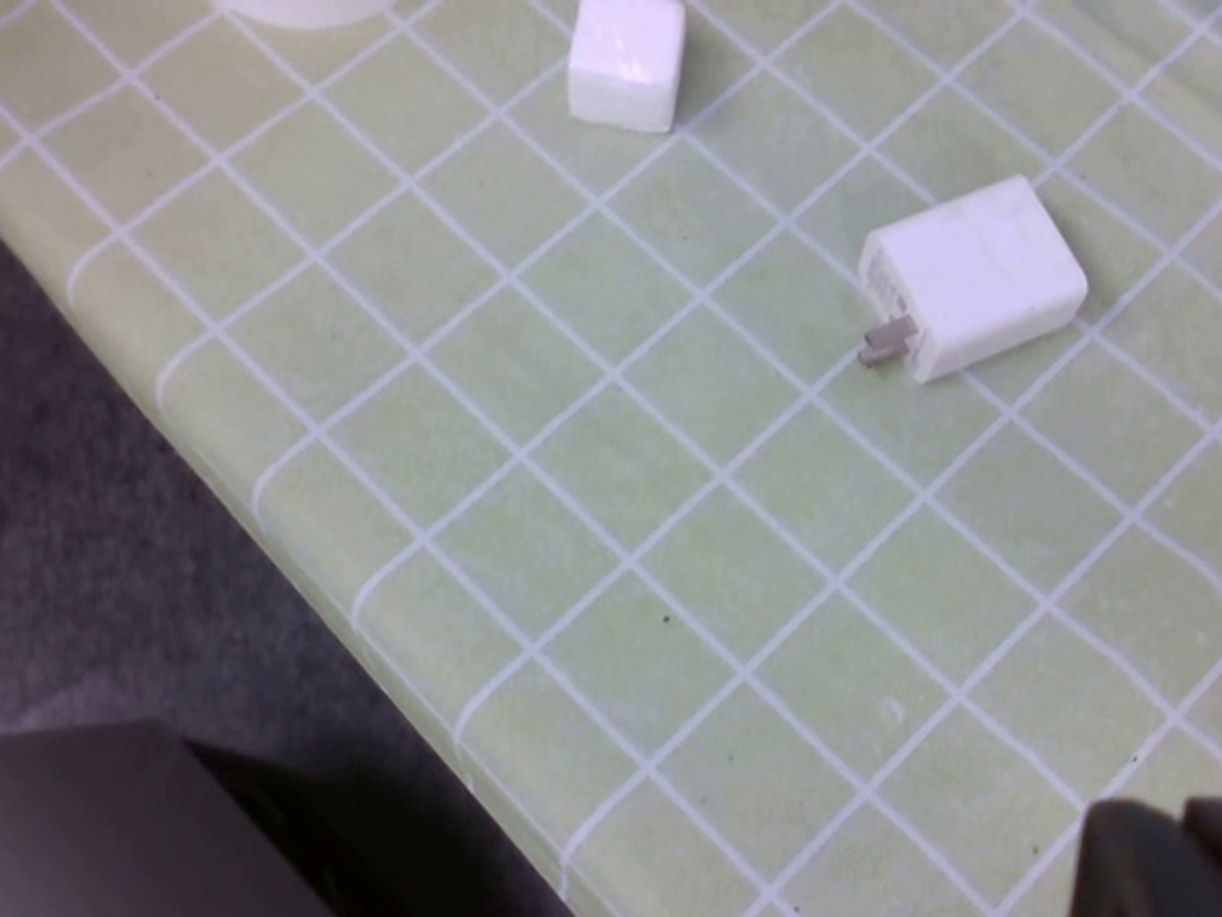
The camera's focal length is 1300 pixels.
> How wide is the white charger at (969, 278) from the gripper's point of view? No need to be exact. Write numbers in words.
six centimetres
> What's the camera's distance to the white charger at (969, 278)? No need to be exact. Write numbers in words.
thirty-nine centimetres
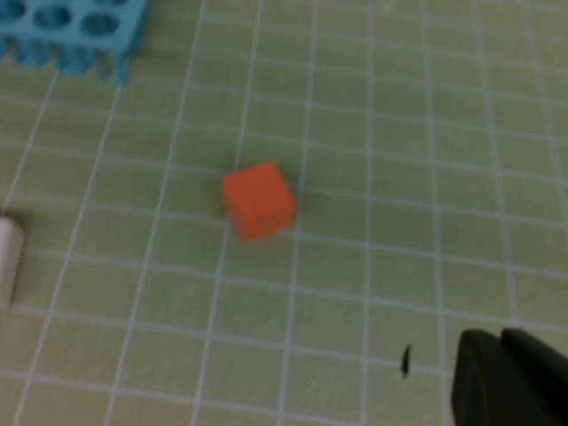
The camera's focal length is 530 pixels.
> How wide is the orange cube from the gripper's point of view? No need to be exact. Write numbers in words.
four centimetres
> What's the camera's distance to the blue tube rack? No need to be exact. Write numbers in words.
thirty-six centimetres
